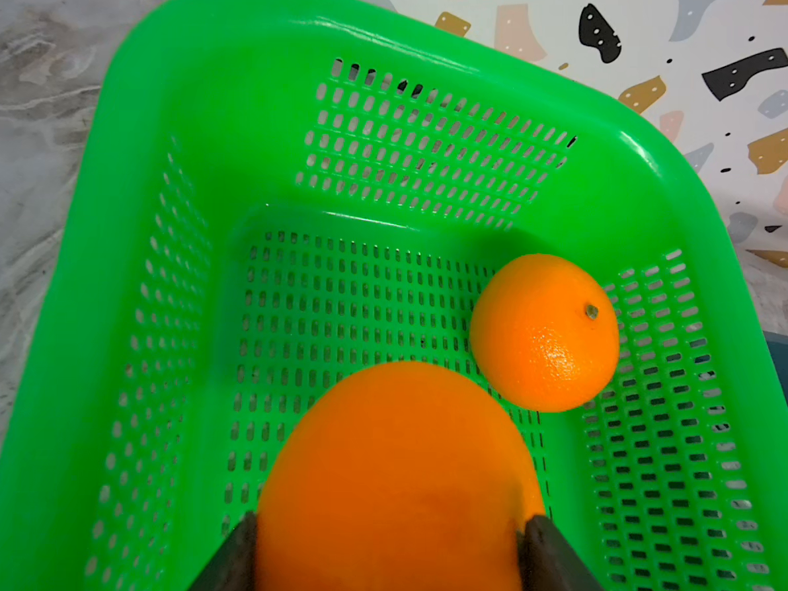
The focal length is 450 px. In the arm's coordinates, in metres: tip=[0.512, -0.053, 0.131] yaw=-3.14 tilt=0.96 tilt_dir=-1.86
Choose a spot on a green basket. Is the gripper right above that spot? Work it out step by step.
Green basket: at (240, 15)
Where the gripper would land: (387, 542)
Offset right in the picture ≈ -0.048 m
Offset up in the picture ≈ 0.147 m
Picture right, in the arm's axes = (cos(yaw), sin(yaw)) = (cos(-3.14), sin(-3.14)) = (-1.000, -0.002)
Picture up, in the arm's axes = (-sin(yaw), cos(yaw)) = (0.002, -1.000)
Move = offset right × picture right + offset up × picture up = -0.048 × (-1.000, -0.002) + 0.147 × (0.002, -1.000) = (0.048, -0.147) m
New position = tip + move = (0.512, -0.053) + (0.048, -0.147) = (0.560, -0.200) m
Distance to move = √(0.048² + (-0.147)²) = 0.155 m
Lined up (within 0.02 m)? 0.155 ≥ 0.02, so no
